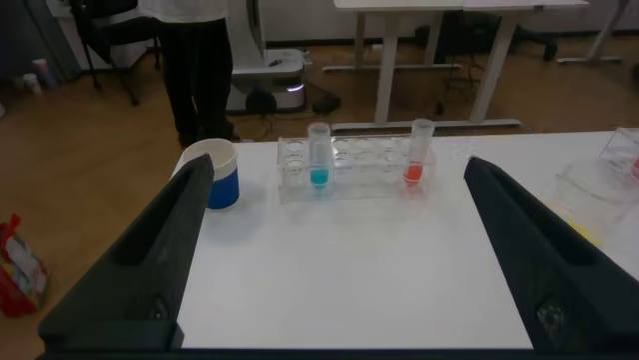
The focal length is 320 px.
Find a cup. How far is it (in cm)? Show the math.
Position in the image: (218, 148)
Edge pixels: (202, 140), (233, 203)
Size in the image = √((233 - 202)² + (203 - 140)²) = 70 px
Physical size ≈ 10.7 cm
Depth = focal length · physical size / size in the image = 320 · 10.7 / 70 = 48.9 cm
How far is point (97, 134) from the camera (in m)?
2.043
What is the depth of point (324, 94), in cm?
237.0
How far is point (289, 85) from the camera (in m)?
2.104
